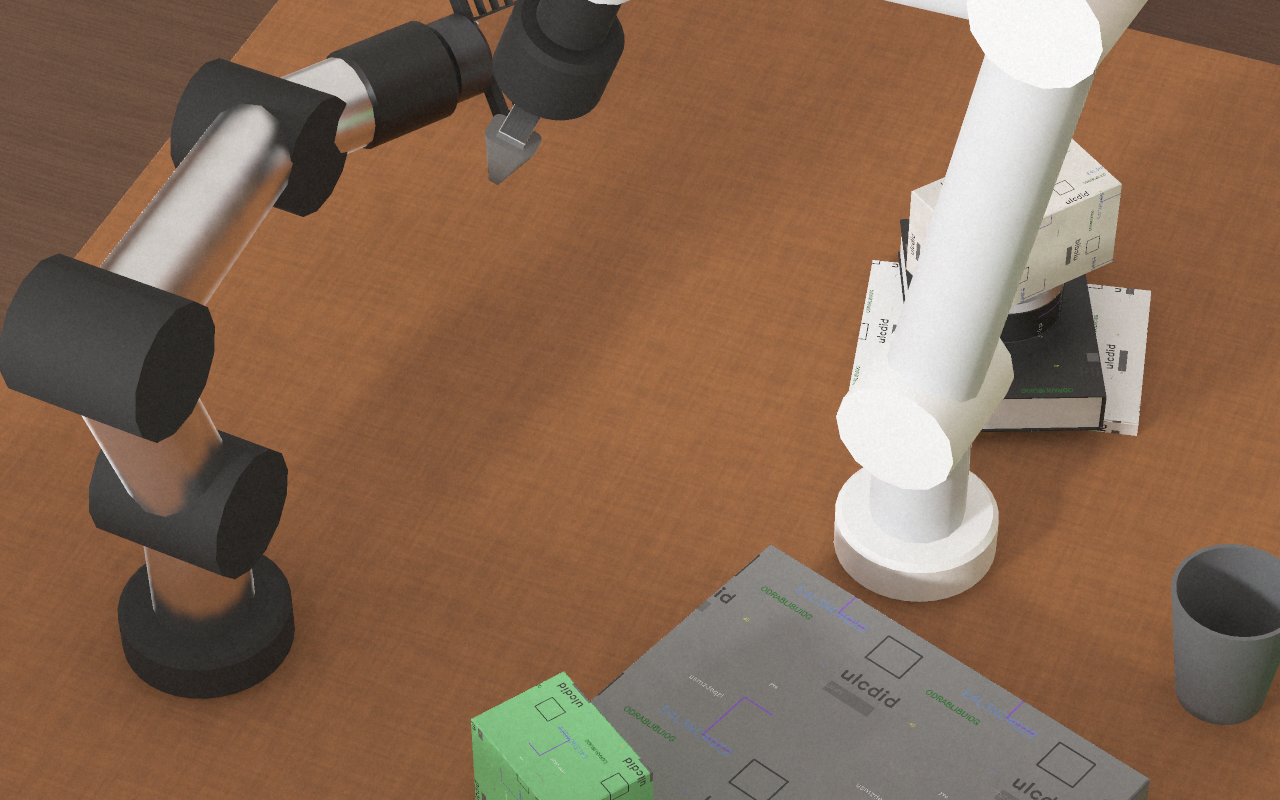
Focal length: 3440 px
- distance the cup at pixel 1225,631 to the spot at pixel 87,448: 0.8 meters
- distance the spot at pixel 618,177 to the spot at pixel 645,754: 0.6 meters
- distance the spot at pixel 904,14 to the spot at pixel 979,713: 0.8 meters
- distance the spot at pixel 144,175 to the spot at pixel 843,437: 0.6 meters
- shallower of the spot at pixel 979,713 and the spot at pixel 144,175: The spot at pixel 979,713
